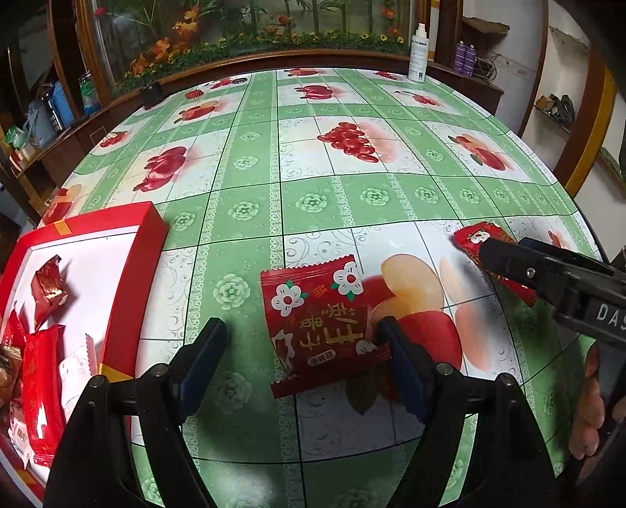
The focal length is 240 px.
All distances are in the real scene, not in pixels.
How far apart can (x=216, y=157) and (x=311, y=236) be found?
14.9cm

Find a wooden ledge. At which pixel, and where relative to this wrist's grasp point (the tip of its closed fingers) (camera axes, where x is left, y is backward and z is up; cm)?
(273, 58), offset (13.3, -74.6, 99.6)

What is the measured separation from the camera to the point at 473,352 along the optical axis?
0.105 meters

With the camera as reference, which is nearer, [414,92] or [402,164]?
[402,164]

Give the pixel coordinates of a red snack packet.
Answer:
(319, 320)

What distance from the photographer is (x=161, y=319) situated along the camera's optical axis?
0.127 m

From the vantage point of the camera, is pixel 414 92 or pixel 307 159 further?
pixel 414 92

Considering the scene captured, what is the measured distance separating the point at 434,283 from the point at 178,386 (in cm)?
14.4

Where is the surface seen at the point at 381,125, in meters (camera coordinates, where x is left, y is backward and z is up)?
(-0.101, -0.259, 0.165)

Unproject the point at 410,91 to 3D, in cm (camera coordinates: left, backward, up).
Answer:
(-22.7, -37.6, 34.3)

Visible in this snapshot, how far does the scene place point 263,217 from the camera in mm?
171

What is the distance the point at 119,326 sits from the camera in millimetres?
101

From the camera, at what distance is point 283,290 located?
125 mm

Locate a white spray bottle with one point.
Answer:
(418,53)

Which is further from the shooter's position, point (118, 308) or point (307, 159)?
point (307, 159)

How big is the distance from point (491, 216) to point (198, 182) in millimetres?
271

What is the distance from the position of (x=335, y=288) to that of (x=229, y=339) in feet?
0.206

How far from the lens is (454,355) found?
10.6 centimetres

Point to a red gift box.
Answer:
(135,281)

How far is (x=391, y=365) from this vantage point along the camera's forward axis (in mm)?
97

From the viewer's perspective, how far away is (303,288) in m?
0.123
